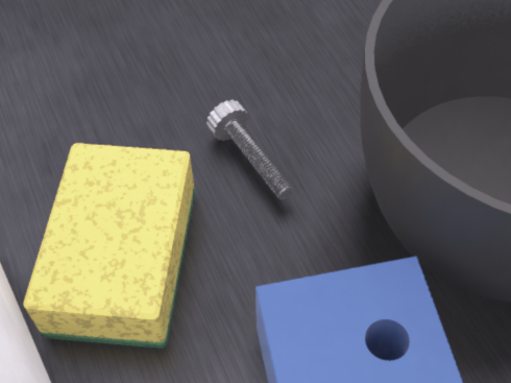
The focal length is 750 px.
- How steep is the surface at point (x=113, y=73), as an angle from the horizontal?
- Approximately 0°.
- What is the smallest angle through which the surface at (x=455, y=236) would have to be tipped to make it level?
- Approximately 85°.
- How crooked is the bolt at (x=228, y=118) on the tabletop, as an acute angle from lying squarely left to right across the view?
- Approximately 58°.
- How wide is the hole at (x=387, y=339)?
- Approximately 0.8 inches.
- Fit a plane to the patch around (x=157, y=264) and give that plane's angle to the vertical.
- Approximately 89°.
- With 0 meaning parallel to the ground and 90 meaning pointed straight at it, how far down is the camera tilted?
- Approximately 55°.
